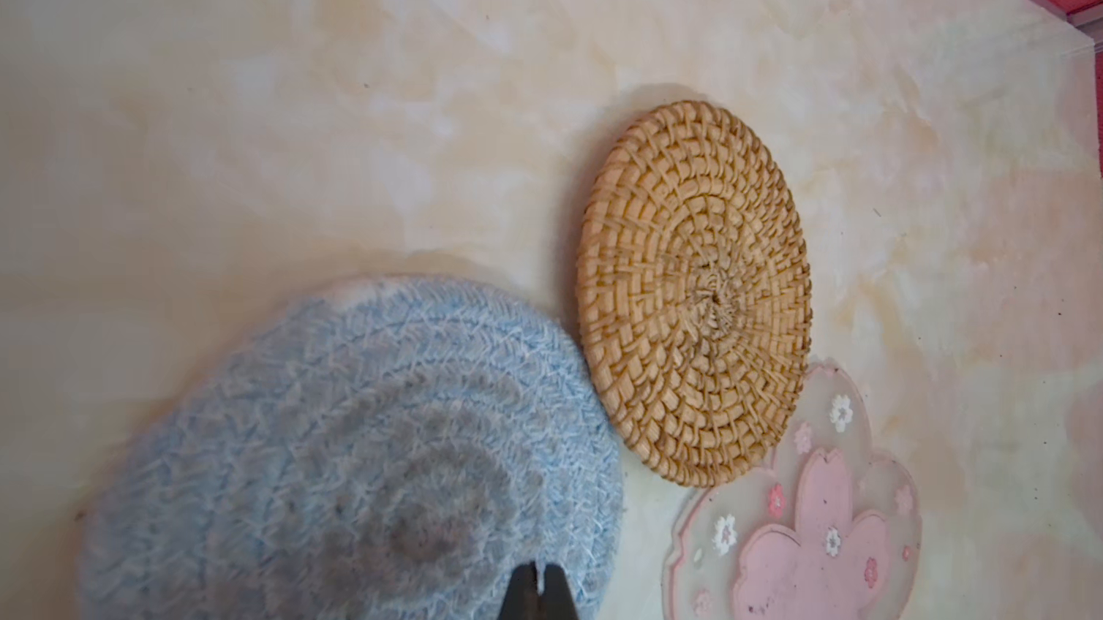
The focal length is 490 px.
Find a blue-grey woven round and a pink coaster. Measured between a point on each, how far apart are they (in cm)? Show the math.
Blue-grey woven round: pixel (310, 530), depth ≈ 9.7 cm
Pink coaster: pixel (793, 558), depth ≈ 17.6 cm
Offset in the image plane ≈ 14.3 cm
Depth offset = 17.6 − 9.7 = 7.9 cm
Total distance = √(offset in the image plane² + depth offset²) = √(14.3² + 7.9²) = 16.3 cm
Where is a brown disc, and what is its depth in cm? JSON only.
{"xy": [690, 259], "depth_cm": 14.7}
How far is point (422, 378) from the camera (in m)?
0.109
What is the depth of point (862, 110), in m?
0.208
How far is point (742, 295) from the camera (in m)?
0.159
